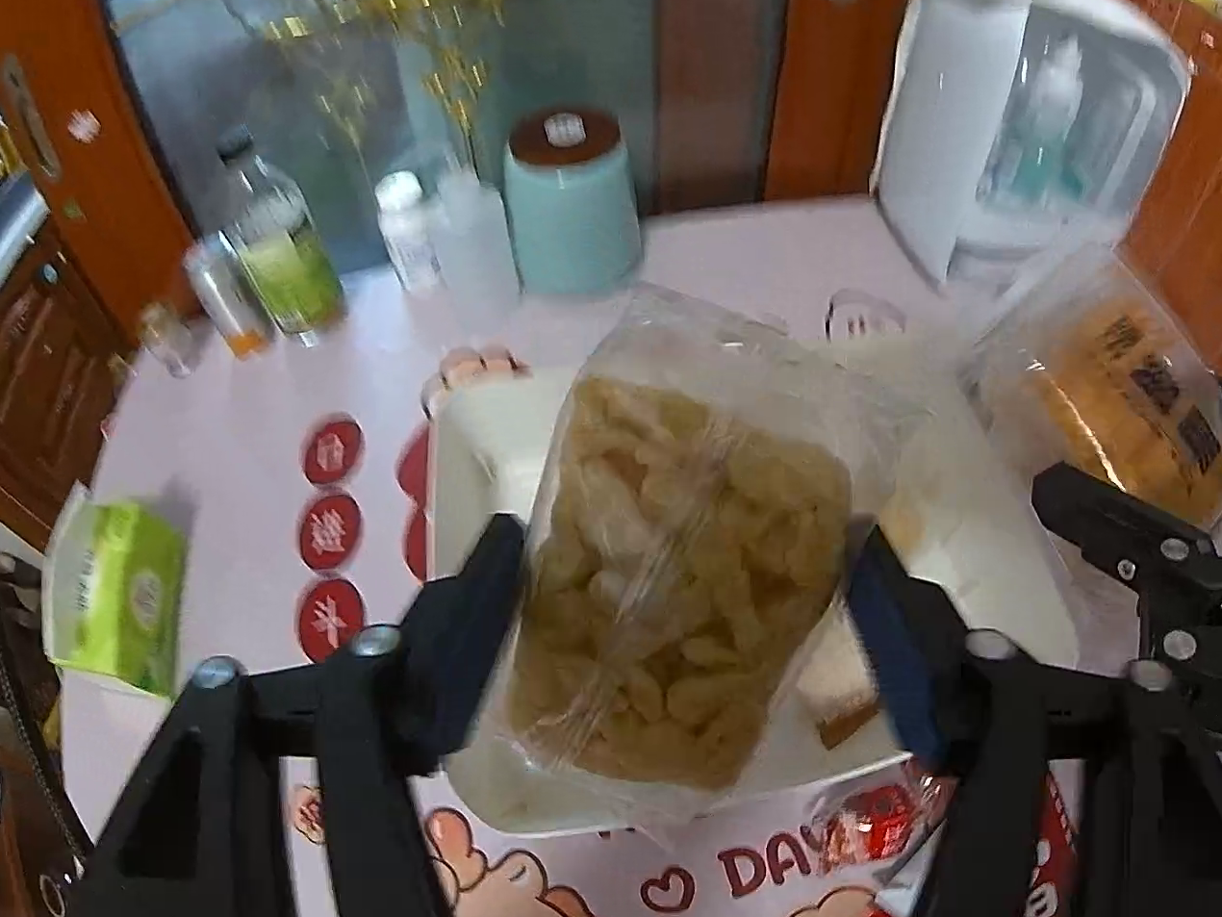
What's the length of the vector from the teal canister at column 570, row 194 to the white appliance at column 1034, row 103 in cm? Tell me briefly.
Roughly 38 cm.

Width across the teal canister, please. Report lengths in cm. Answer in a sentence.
I'd say 10 cm.

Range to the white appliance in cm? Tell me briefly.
Somewhere near 38 cm.

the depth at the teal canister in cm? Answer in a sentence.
I'd estimate 41 cm.

